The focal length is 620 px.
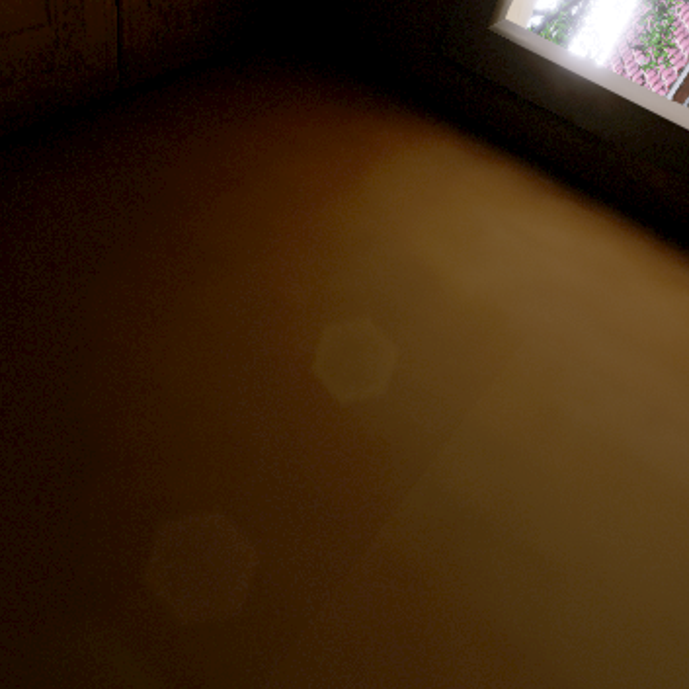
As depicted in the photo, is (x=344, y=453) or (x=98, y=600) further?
(x=344, y=453)

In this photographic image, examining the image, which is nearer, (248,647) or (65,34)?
(248,647)

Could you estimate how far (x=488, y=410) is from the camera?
1402mm

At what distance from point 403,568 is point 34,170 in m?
1.31

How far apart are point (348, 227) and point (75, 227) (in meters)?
0.69

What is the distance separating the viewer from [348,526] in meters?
1.10

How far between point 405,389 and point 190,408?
471 mm

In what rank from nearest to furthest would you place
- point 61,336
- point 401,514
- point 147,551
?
point 147,551 < point 401,514 < point 61,336

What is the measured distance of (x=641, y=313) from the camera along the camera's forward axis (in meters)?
1.81

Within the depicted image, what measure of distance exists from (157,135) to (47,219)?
48 centimetres

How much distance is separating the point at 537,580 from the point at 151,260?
3.52 feet

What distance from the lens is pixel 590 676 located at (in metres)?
1.02

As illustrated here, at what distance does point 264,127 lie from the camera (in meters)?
1.99

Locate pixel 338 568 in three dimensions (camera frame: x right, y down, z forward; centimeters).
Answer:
(-1, 39, 104)

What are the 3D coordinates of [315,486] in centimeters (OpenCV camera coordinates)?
(-6, 27, 114)

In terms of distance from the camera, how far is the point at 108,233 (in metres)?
1.49

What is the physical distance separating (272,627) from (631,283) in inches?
57.5

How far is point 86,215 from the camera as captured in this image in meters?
1.51

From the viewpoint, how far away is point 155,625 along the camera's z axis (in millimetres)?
888

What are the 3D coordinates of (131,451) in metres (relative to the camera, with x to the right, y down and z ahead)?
(-0.39, 0.20, 1.09)

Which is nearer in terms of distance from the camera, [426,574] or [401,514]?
[426,574]

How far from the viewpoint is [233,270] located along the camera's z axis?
151 cm

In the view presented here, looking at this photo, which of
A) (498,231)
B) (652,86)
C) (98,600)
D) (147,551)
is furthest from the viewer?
(652,86)
